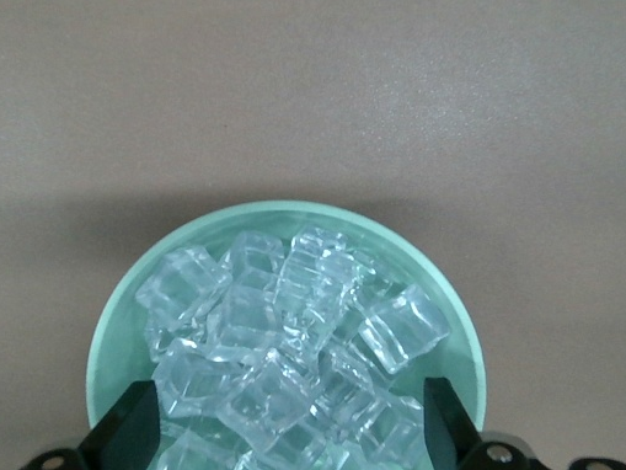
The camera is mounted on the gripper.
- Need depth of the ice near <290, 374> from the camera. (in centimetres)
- 17.9 cm.
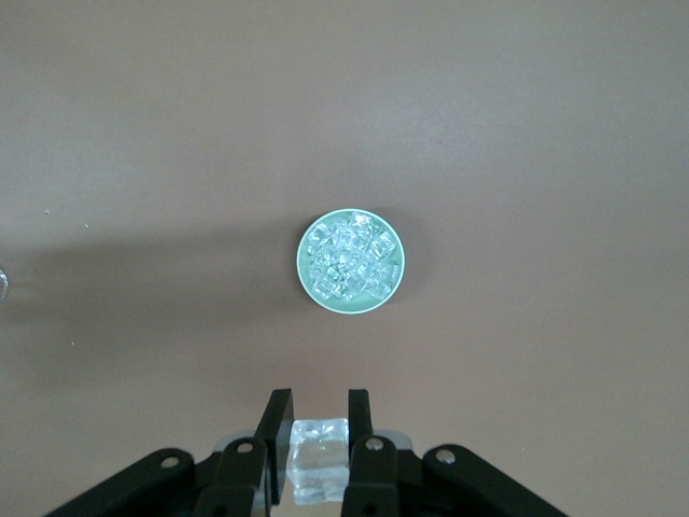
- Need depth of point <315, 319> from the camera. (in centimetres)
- 59.2 cm.
